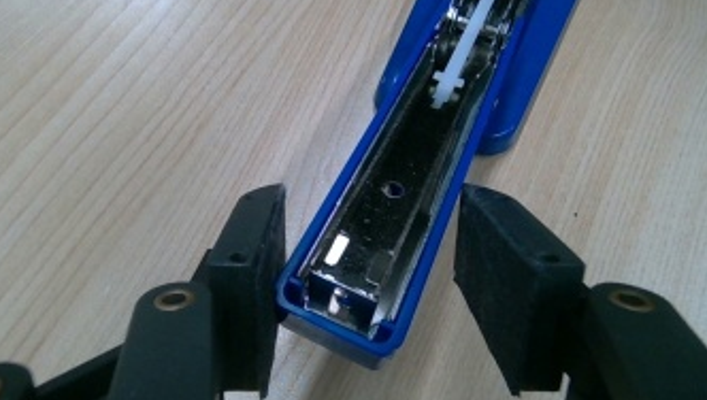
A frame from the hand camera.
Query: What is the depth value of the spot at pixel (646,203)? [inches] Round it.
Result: I'd estimate 6 in.
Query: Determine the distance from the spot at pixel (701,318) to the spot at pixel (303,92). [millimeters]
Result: I get 143 mm.
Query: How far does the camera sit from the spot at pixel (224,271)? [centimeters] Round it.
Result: The depth is 7 cm.
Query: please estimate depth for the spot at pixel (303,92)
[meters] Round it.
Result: Its depth is about 0.17 m.
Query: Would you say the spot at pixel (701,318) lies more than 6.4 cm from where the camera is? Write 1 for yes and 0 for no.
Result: 1
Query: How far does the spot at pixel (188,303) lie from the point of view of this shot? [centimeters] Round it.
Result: Its depth is about 6 cm.
